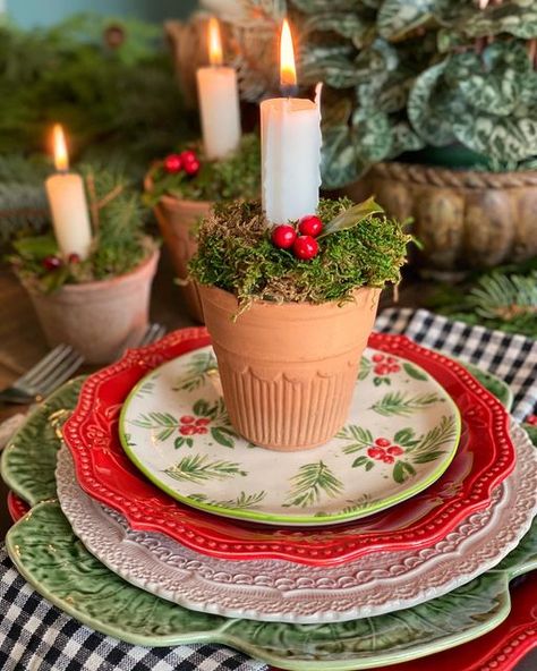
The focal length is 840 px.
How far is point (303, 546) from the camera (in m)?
0.55
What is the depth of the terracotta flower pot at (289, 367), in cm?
58.8
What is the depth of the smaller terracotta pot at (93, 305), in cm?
95.4
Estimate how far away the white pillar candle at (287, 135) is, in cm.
55.8
